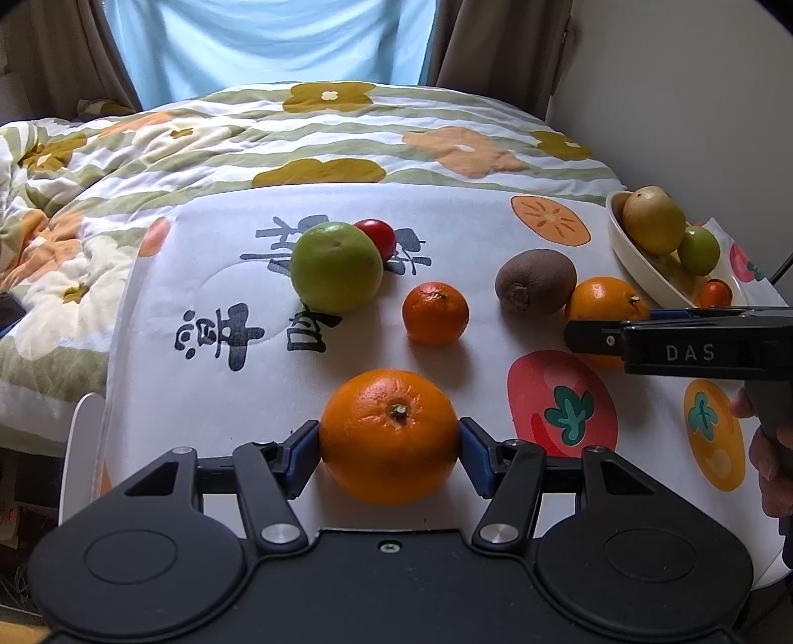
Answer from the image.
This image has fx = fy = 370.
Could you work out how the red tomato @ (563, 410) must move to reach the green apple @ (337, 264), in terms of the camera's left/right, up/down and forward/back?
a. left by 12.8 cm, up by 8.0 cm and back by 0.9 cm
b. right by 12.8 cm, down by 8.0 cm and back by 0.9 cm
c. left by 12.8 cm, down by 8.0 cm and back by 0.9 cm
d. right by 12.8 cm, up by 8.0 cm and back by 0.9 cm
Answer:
a.
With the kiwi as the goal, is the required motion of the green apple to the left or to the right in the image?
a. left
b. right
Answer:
b.
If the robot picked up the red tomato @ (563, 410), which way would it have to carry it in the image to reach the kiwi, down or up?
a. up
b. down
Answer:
a.
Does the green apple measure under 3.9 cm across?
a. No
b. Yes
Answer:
a.
